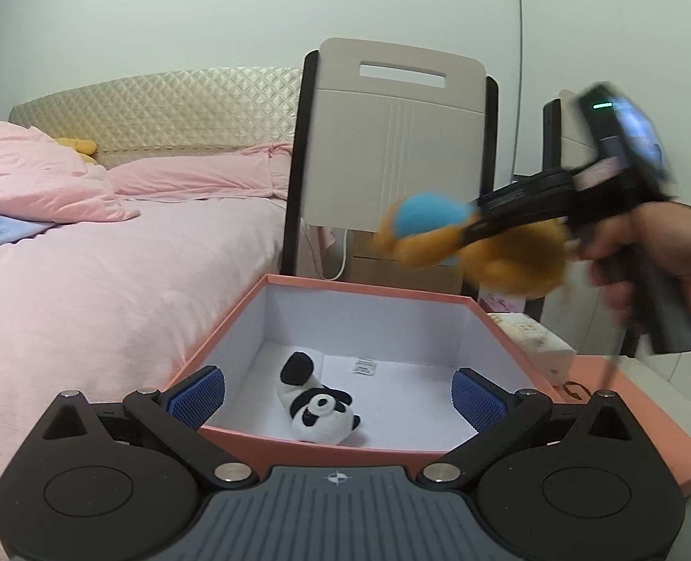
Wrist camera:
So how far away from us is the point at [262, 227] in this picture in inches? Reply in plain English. Along the camera's viewing axis, the point at [262, 227] is 23.7 inches out.
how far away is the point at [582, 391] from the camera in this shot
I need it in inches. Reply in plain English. From the viewpoint of this photo, the point at [582, 391] is 15.7 inches away.
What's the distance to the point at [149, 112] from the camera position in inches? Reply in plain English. From the lens, the point at [149, 112] is about 46.3 inches away.
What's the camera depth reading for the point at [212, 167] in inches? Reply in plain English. Along the camera's viewing axis, the point at [212, 167] is 37.6 inches out.
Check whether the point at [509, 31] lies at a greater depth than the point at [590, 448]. Yes
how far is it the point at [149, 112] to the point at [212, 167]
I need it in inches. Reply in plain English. Measured in 3D, the distance from the point at [149, 112] to the point at [212, 167] is 23.2 inches.
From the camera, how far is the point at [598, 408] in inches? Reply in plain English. The camera is separated from the point at [598, 408] by 2.9 inches.
